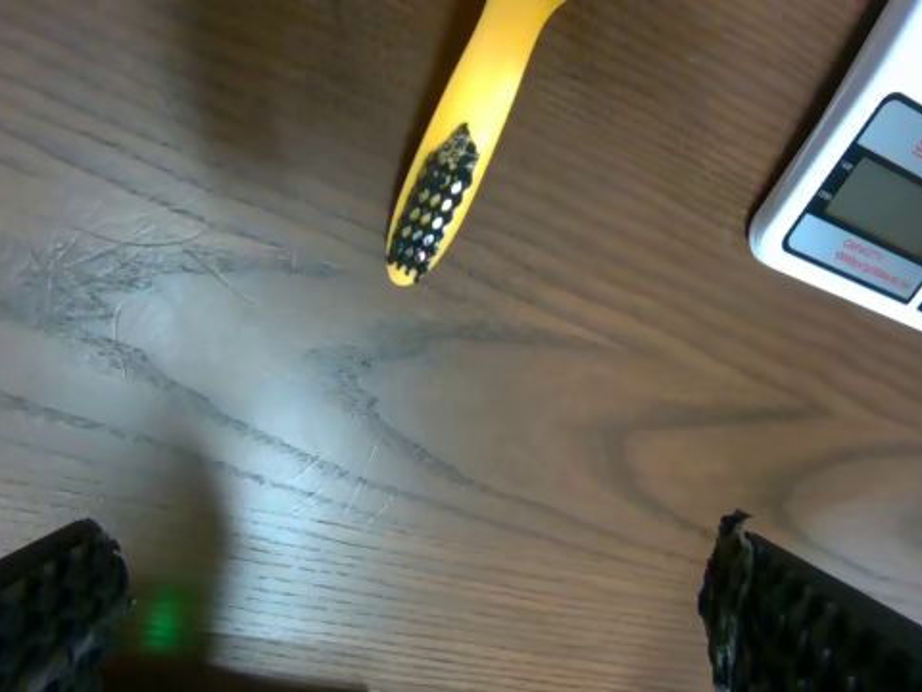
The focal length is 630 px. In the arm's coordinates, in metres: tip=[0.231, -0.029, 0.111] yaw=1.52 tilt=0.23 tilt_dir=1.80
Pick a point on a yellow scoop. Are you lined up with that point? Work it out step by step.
Yellow scoop: pixel (475, 104)
Going straight down, the gripper lands at: (334, 310)
Error right in the image ≈ 0.038 m
Error up in the image ≈ 0.064 m
Image right, in the arm's axes = (cos(yaw), sin(yaw)) = (cos(1.52), sin(1.52)) = (0.051, 0.999)
Image up, in the arm's axes = (-sin(yaw), cos(yaw)) = (-0.999, 0.051)
Move = error right * image right + error up * image up = 0.038 * (0.051, 0.999) + 0.064 * (-0.999, 0.051) = (-0.062, 0.041) m
Target = tip + move = (0.231, -0.029) + (-0.062, 0.041) = (0.169, 0.012) m
Distance to move = sqrt((-0.062)^2 + 0.041^2) = 0.074 m
Lined up (within 0.02 m)? 0.074 >= 0.02, so no
